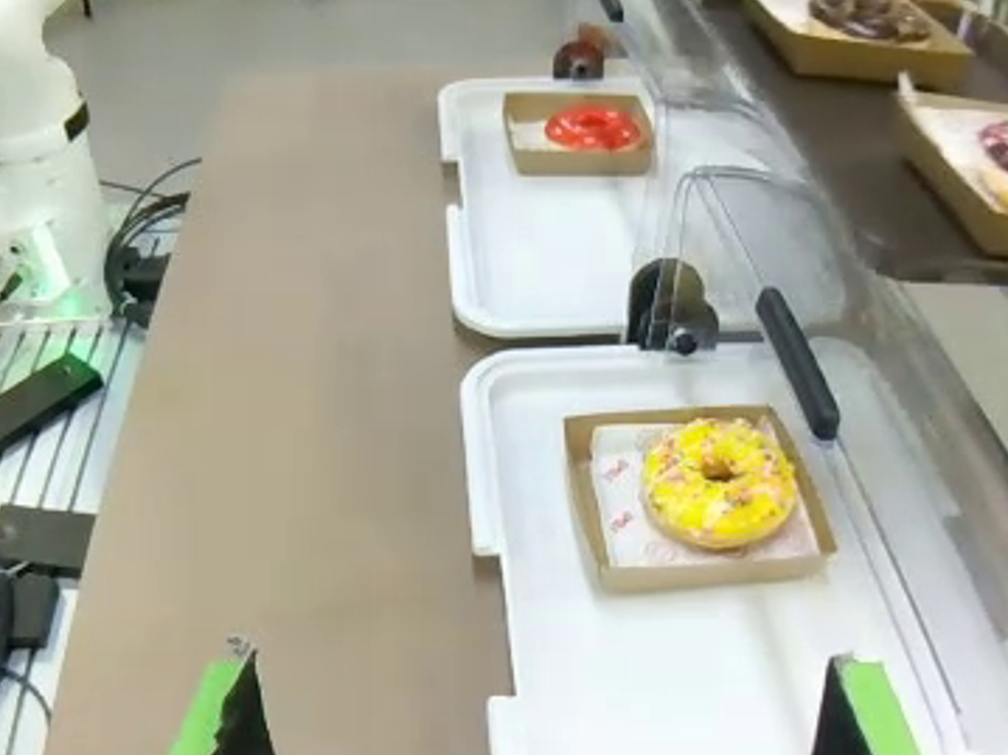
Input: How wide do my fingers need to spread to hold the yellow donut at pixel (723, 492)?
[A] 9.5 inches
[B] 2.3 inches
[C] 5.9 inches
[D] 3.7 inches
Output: D
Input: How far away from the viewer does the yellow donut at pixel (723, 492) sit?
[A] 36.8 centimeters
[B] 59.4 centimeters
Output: B
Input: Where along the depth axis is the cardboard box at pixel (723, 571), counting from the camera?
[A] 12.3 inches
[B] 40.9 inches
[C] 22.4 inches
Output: C
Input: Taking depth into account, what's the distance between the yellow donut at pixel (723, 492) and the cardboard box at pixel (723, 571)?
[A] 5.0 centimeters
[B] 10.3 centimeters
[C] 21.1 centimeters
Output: A
